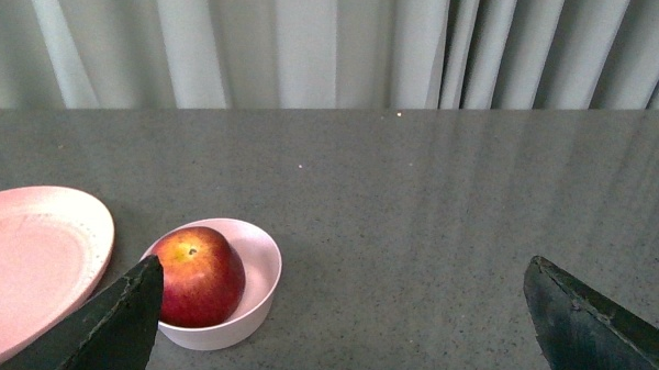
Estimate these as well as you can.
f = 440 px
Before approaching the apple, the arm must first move 8.8cm to the left and 16.2cm down.
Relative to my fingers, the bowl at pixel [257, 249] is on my left.
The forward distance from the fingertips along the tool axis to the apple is 17.4cm.
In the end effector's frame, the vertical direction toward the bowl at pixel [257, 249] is down.
